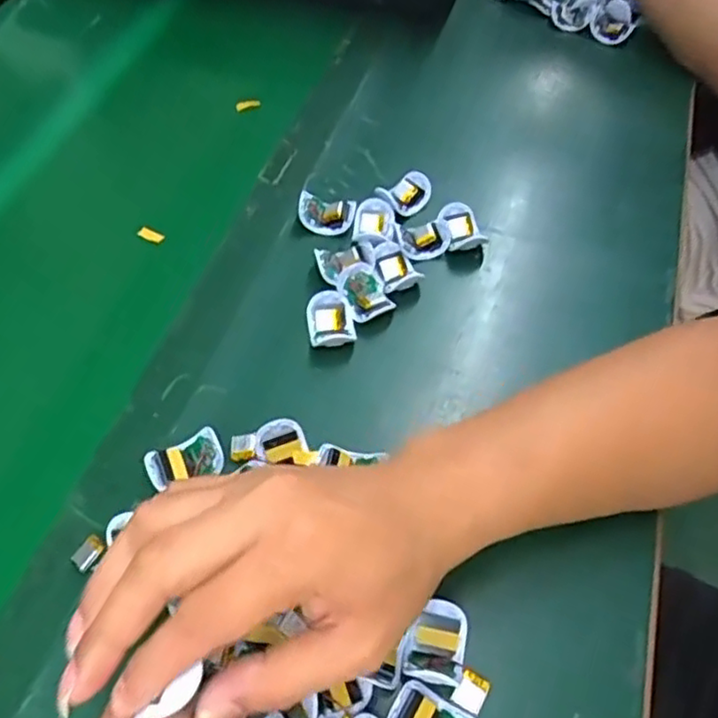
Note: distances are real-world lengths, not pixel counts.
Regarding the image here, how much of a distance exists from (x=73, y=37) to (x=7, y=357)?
42.9 centimetres

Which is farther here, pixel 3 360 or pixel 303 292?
pixel 3 360

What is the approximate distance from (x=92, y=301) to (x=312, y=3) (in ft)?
1.654

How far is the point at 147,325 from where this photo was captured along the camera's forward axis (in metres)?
0.957

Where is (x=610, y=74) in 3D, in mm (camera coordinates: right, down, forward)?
(254, -288, 650)

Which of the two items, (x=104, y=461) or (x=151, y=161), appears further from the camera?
(x=151, y=161)

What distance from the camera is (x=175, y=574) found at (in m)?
0.239

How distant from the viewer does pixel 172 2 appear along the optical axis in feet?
2.335

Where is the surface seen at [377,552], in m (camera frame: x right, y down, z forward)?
(0.007, 0.075, 0.254)

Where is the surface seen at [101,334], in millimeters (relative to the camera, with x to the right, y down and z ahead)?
(-372, -36, 948)

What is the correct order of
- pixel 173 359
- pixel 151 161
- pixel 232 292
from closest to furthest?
1. pixel 173 359
2. pixel 232 292
3. pixel 151 161

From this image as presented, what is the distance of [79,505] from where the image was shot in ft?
1.255

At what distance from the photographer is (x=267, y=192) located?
1.704ft

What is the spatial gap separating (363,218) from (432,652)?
310mm

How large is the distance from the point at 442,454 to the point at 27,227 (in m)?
0.773

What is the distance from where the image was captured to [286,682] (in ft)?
0.814

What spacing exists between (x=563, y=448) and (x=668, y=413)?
67 millimetres

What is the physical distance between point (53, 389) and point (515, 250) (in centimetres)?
72.0

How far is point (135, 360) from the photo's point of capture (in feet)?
3.184

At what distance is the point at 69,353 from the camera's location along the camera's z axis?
37.04 inches

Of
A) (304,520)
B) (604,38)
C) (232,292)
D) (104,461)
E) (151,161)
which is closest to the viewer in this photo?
(304,520)

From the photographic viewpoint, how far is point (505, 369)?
1.428 feet

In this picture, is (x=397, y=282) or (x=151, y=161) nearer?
(x=397, y=282)
